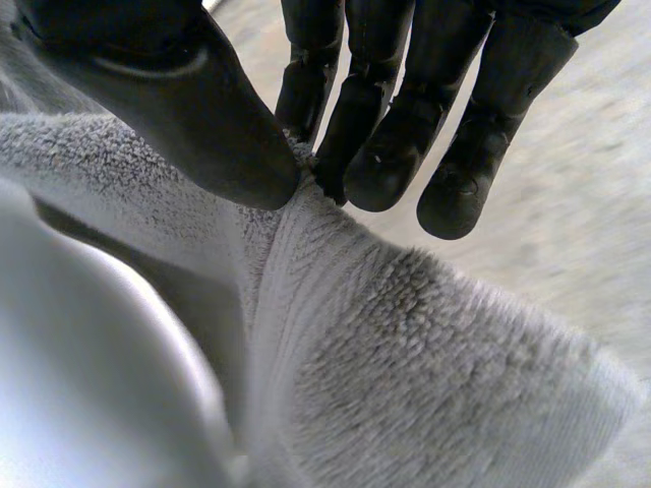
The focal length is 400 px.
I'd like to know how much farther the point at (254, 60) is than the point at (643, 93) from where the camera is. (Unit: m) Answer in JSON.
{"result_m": 0.252}

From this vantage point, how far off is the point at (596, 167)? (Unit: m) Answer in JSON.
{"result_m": 0.528}

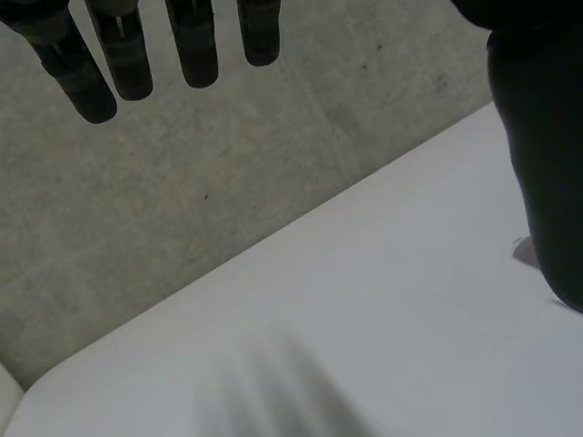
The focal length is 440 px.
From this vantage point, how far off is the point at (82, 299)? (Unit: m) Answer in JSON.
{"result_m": 0.600}

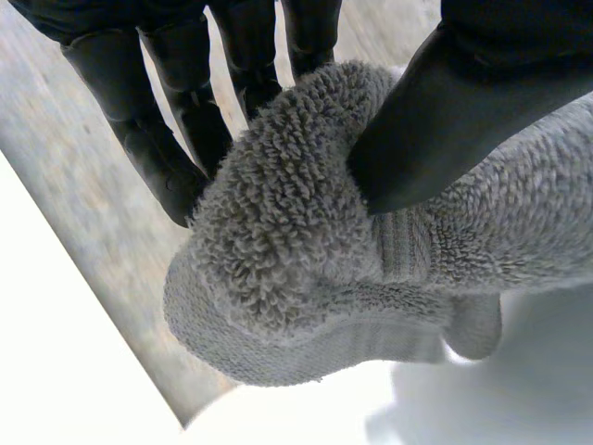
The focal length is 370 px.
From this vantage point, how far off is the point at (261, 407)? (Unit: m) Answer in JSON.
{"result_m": 0.490}

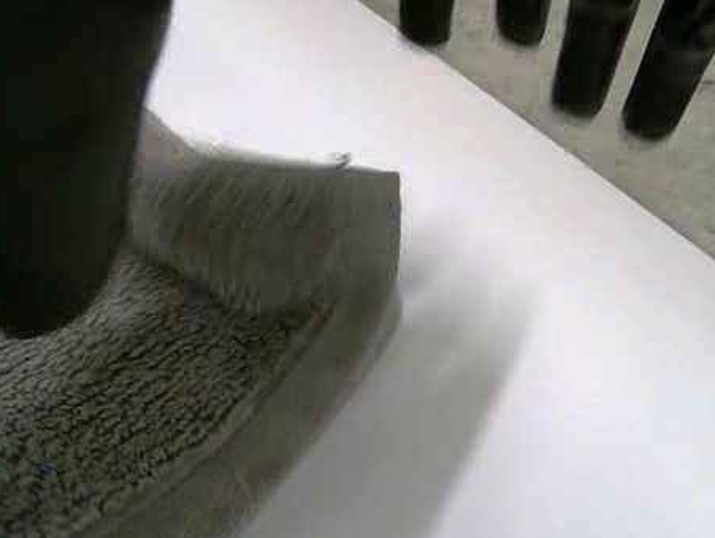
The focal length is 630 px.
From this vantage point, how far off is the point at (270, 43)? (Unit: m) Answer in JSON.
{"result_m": 0.411}

